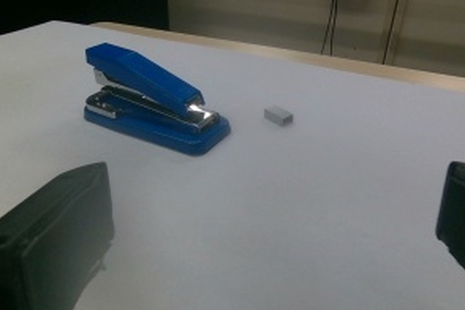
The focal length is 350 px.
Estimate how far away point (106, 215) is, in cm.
8.7
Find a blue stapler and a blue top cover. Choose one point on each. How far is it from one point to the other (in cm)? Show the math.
Blue stapler: pixel (146, 103), depth ≈ 28.2 cm
Blue top cover: pixel (125, 67), depth ≈ 27.4 cm
Difference in the image plane ≈ 3.2 cm
Depth difference = 28.2 − 27.4 = 0.8 cm
Distance = √(difference in the image plane² + depth difference²) = √(3.2² + 0.8²) = 3.3 cm
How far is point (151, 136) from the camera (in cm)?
27.3
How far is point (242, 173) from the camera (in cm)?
24.2
